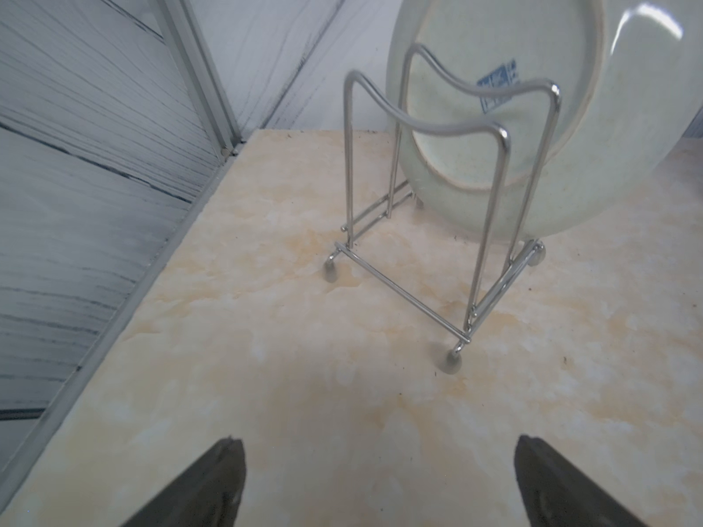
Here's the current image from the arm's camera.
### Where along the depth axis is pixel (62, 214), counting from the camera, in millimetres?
Approx. 261 millimetres.

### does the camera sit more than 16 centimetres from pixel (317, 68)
Yes.

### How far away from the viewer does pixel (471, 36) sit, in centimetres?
Approx. 15 centimetres.

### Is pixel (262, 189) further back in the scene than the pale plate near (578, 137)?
Yes.

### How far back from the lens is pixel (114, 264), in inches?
Approx. 12 inches.

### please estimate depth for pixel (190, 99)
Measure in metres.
Approx. 0.35 metres.

